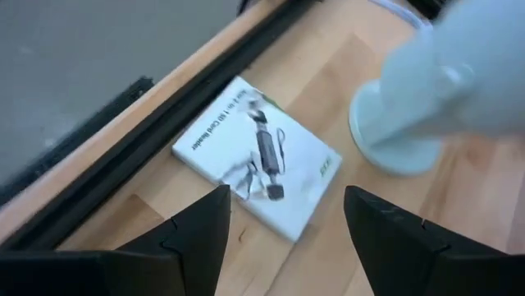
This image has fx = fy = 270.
left/right distance from the fingertips to the dark frame rail at (123,156)
a) left by 0.11 metres
b) right by 0.11 metres
a) left by 0.11 metres

left or right for the jug at (444,90)
a) right
b) left
a) right

wrist view, how much up or down to line the jaws with the jug at (444,90)?
a) down by 0.03 metres
b) up by 0.03 metres
b) up by 0.03 metres

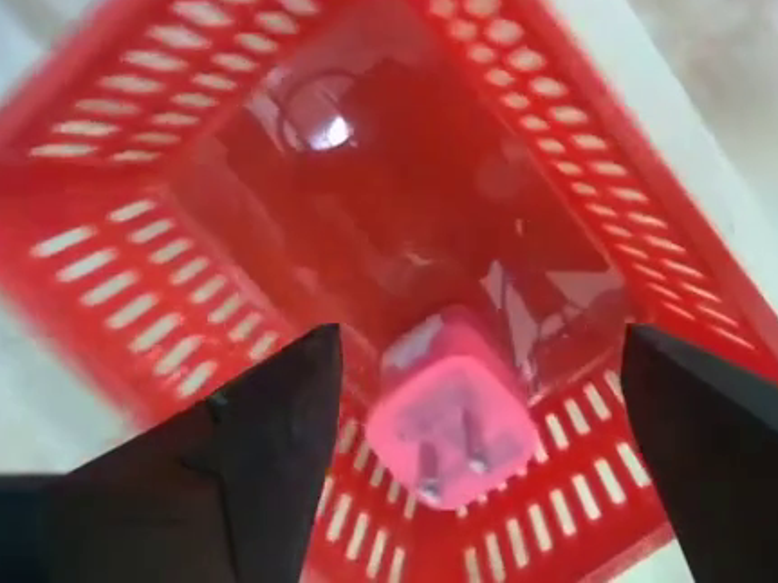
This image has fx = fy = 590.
left/right distance from the fingertips to the red bin at (78,249)
a) left by 0.09 metres
b) right by 0.09 metres
a) left by 0.09 metres

wrist view, how much up or down to line the jaws with the pink blob at (453,421)?
a) down by 0.03 metres
b) up by 0.03 metres
a) down by 0.03 metres

